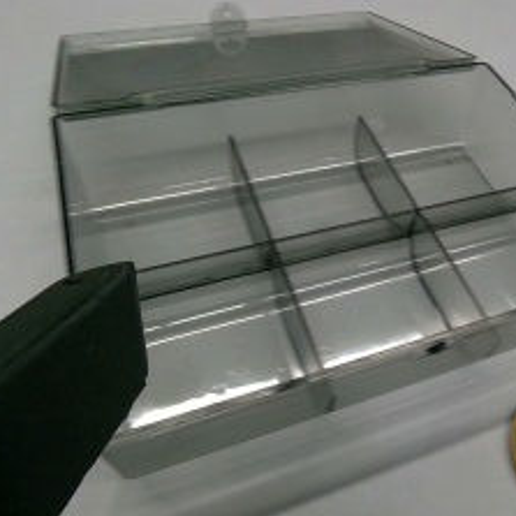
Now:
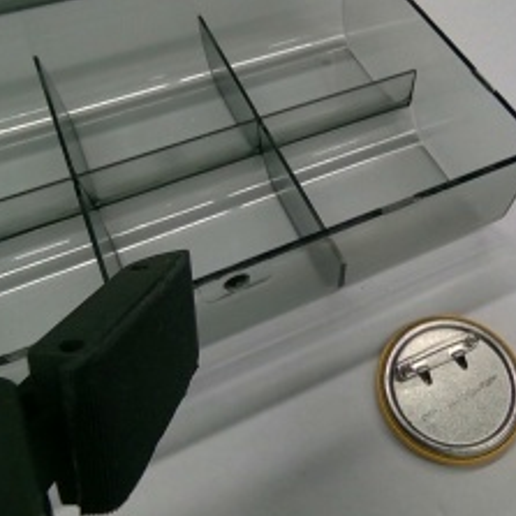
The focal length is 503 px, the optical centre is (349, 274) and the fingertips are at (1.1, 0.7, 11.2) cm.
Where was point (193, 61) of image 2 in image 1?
[336, 148]
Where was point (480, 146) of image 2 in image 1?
out of view
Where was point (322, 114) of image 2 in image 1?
[459, 211]
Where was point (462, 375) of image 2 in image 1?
out of view
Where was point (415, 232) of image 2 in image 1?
out of view
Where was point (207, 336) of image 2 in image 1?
[372, 391]
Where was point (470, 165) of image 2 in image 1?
out of view
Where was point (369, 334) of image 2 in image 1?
[500, 401]
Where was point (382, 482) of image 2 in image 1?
out of view
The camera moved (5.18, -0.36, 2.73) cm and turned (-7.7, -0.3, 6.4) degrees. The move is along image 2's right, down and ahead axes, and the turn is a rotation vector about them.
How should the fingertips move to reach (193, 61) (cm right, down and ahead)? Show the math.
Match in image 1: (336, 148)
Lens distortion: small
Without the rotation = (336, 148) rotated by (7.7, 0.3, -6.4) degrees = (320, 76)
Parallax in x = 320 - 193 = 127 px
Pixels from centre = 320 - 349 = -29 px
Depth = (focal length · move right - pixels from centre · move ahead) / parallax = (503 · 5.18 - (-29) · 2.73) / 127 = (2605.54 - (-79.17)) / 127 = 2684.71 / 127 = 21.1 cm
Right of the camera = (x - centre x) · depth / focal length = (193 - 349) · 21.1 / 503 = -6.5 cm
Down from the camera = (y - centre y) · depth / focal length = (61 - 274) · 21.1 / 503 = -8.9 cm
From the fingertips = (right, down, depth) - fingertips = (-6.5, -8.9, 21.1) - (1.1, 0.7, 11.2) = (-7.6, -9.6, 9.9) cm
Would the fingertips close on that exact spot? no
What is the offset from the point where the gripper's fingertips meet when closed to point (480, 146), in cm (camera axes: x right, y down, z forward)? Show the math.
Match in image 1: out of view, so can't triangulate
Depth ≈ 15.9 cm
Right of the camera = (x - centre x) · depth / focal length = (480 - 349) · 15.9 / 503 = 4.1 cm
Down from the camera = (y - centre y) · depth / focal length = (146 - 274) · 15.9 / 503 = -4.0 cm
From the fingertips = (right, down, depth) - fingertips = (4.1, -4.0, 15.9) - (1.1, 0.7, 11.2) = (3.0, -4.7, 4.7) cm
Would the fingertips close on that exact spot? no
